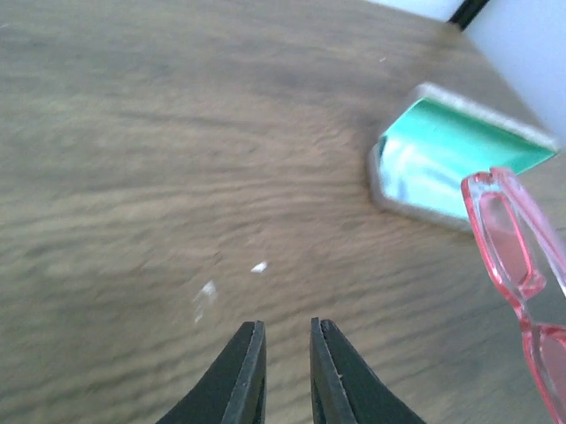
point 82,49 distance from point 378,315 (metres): 0.306
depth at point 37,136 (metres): 0.217
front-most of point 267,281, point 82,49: point 267,281
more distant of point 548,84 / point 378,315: point 548,84
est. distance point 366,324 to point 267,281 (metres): 0.075
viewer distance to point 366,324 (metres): 0.236
